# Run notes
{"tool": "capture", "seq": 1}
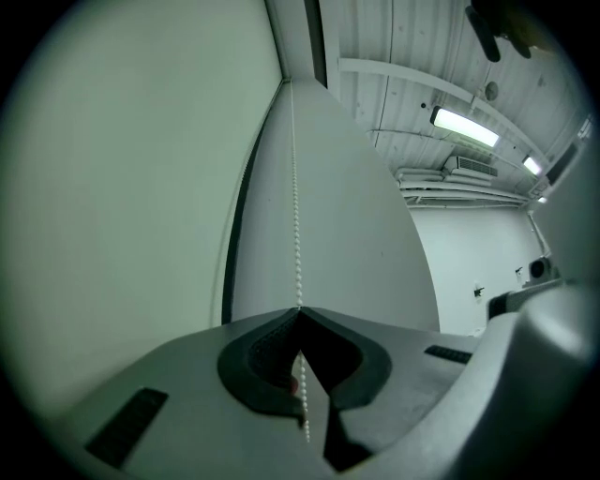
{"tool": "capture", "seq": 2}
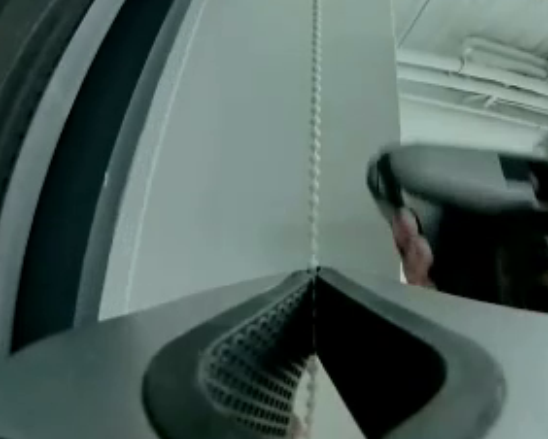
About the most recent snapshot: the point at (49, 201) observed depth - 0.2 metres.
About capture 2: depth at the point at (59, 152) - 0.2 metres.
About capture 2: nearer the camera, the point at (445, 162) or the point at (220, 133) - The point at (445, 162).
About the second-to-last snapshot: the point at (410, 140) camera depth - 1.3 metres.
